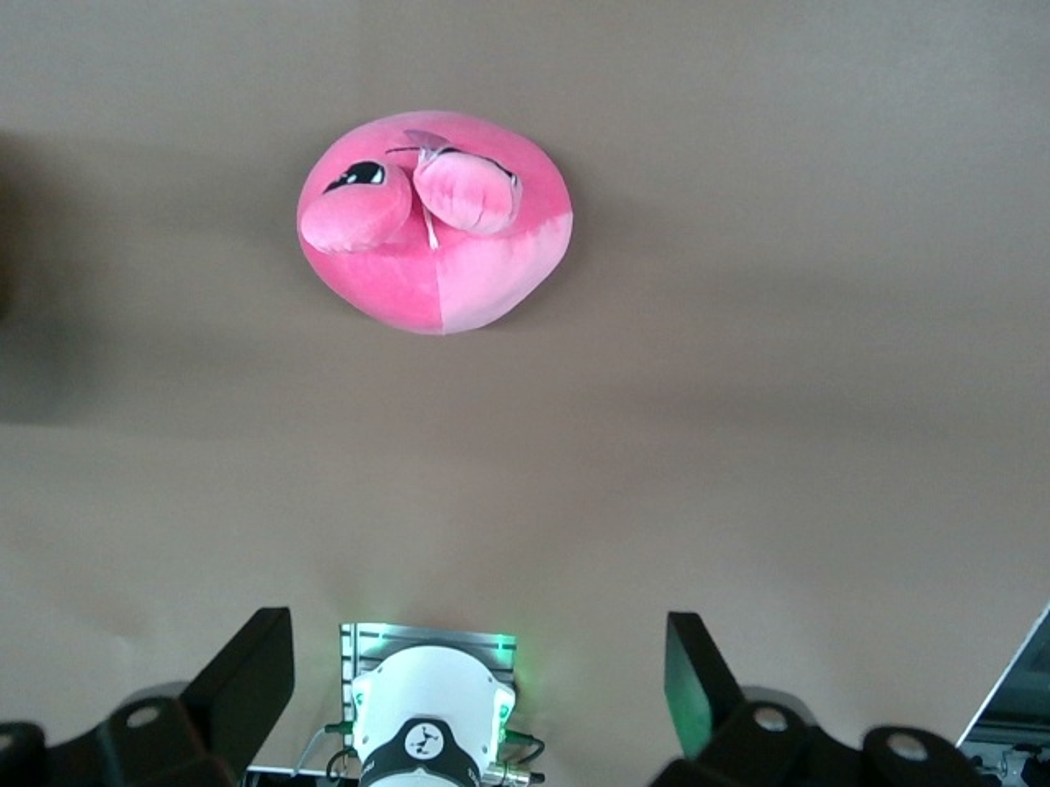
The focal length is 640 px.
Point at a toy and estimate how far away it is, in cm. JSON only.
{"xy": [435, 213], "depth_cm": 33.8}
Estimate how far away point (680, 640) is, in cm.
13.3
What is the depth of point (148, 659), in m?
0.723
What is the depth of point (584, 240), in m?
0.516
